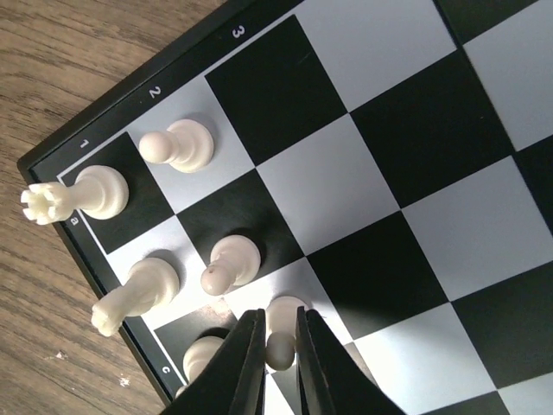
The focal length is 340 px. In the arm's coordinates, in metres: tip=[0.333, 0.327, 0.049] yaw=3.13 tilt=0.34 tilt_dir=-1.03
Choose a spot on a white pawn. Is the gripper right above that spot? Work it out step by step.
White pawn: pixel (281, 320)
Where the gripper would land: (280, 329)
Offset right in the image ≈ 0.000 m
Offset up in the image ≈ 0.000 m
Image right, in the arm's axes = (cos(yaw), sin(yaw)) = (cos(3.13), sin(3.13)) = (-1.000, 0.012)
Image up, in the arm's axes = (-sin(yaw), cos(yaw)) = (-0.012, -1.000)
Move = offset right · image right + offset up · image up = 0.000 · (-1.000, 0.012) + 0.000 · (-0.012, -1.000) = (0.000, 0.000) m
Goal = tip + move = (0.333, 0.327) + (0.000, 0.000) = (0.333, 0.327) m
Distance to move = √(0.000² + 0.000²) = 0.000 m
Lined up (within 0.02 m)? 0.000 < 0.02, so yes
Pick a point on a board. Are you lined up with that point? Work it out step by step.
Board: pixel (380, 173)
Where the gripper would land: (280, 329)
Offset right in the image ≈ 0.027 m
Offset up in the image ≈ 0.044 m
Image right, in the arm's axes = (cos(yaw), sin(yaw)) = (cos(3.13), sin(3.13)) = (-1.000, 0.012)
Image up, in the arm's axes = (-sin(yaw), cos(yaw)) = (-0.012, -1.000)
Move = offset right · image right + offset up · image up = 0.027 · (-1.000, 0.012) + 0.044 · (-0.012, -1.000) = (-0.028, -0.044) m
Goal = tip + move = (0.333, 0.327) + (-0.028, -0.044) = (0.305, 0.283) m
Distance to move = √((-0.028)² + (-0.044)²) = 0.052 m
Lined up (within 0.02 m)? 0.052 ≥ 0.02, so no
